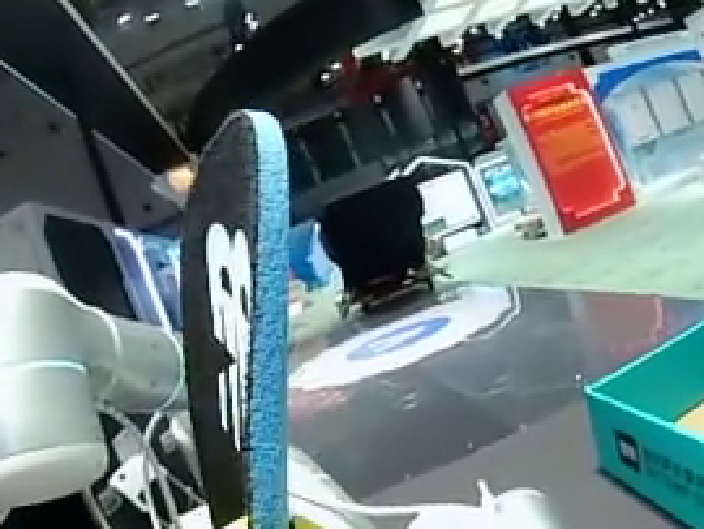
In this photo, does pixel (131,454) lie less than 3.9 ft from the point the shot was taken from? No
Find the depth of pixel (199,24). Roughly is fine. 23 ft
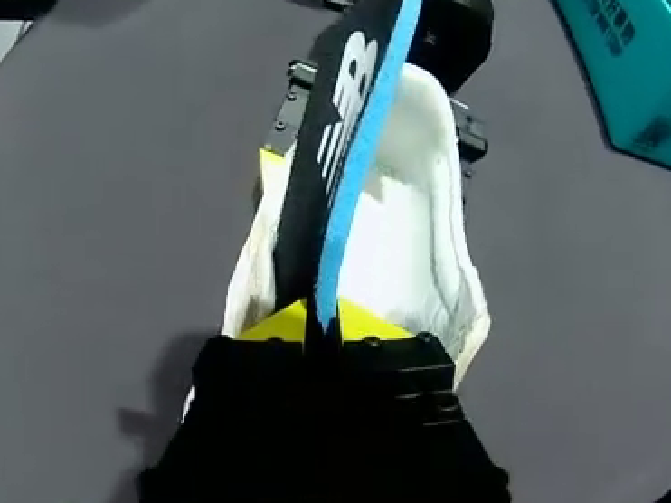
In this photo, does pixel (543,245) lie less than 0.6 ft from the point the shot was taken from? No
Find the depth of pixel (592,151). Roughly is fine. 1 ft
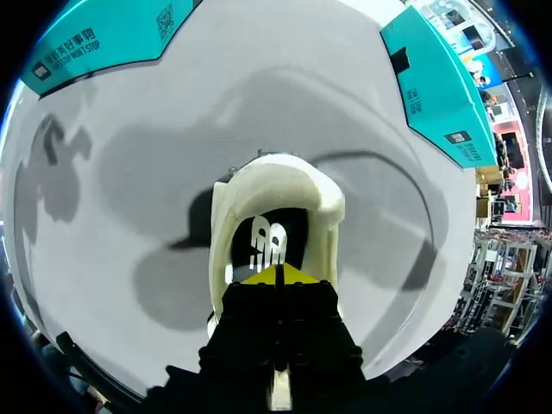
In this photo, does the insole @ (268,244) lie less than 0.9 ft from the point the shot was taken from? Yes
